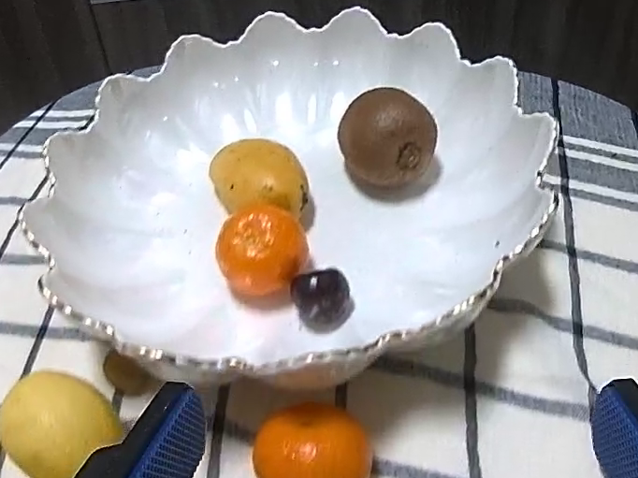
From the viewpoint of this photo, the white scalloped bowl is 13 in away.
From the image, the width of the brown kiwi located at <386, 132> is estimated at 2 in.
Between the brown kiwi located at <386, 132> and the dark cherry located at <324, 301>, the nearer to the camera turns out to be the dark cherry.
